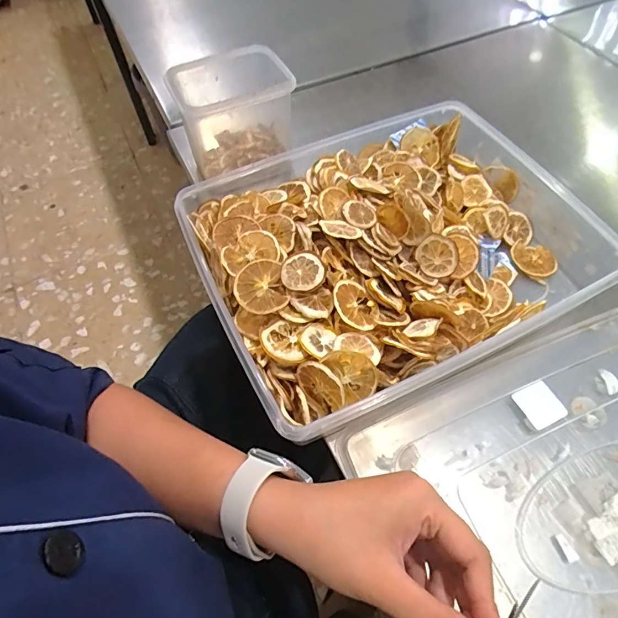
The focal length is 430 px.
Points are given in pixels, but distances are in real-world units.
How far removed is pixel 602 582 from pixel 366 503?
0.206 meters

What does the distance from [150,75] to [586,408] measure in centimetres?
74.4

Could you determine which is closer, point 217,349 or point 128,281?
point 217,349

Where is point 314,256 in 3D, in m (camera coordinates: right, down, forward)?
(0.004, -0.045, 0.363)

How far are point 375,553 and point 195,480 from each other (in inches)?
4.81

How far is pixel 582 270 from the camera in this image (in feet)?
1.424

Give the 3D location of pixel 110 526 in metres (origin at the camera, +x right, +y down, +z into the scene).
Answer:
(-0.106, 0.116, 0.231)

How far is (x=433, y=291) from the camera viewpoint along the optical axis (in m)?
0.379

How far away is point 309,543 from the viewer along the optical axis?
0.237 m

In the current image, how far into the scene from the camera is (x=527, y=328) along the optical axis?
0.355 meters

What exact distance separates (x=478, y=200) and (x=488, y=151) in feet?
0.233

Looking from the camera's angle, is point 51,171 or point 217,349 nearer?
point 217,349

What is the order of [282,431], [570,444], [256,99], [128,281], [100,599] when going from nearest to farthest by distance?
[100,599]
[282,431]
[570,444]
[256,99]
[128,281]

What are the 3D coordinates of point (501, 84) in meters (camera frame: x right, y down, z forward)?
(0.308, -0.360, 0.687)

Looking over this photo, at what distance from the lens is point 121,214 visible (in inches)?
58.44

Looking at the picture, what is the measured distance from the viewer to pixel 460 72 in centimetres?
65.6

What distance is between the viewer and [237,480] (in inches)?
10.70

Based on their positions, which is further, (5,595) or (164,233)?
(164,233)

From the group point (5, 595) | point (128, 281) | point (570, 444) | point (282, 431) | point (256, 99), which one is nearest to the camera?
point (5, 595)

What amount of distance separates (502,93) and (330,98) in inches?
11.64

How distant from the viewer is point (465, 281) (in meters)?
0.412

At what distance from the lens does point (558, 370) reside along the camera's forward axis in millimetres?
390

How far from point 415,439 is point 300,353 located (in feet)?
0.407
